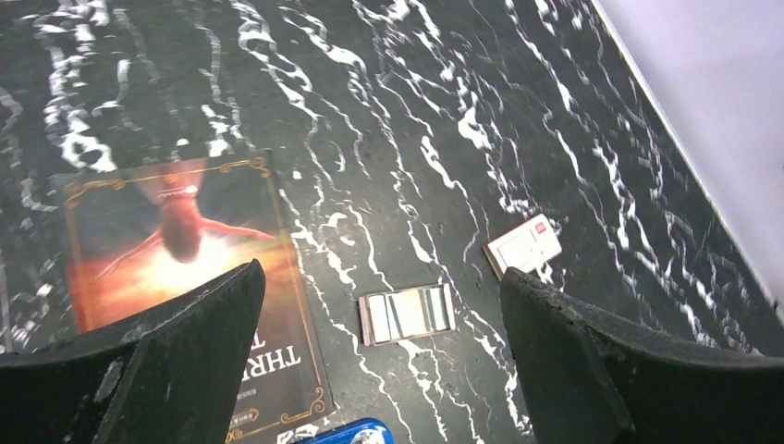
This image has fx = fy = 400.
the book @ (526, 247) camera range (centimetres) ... 36.3
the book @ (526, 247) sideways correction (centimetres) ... 13.1 to the right
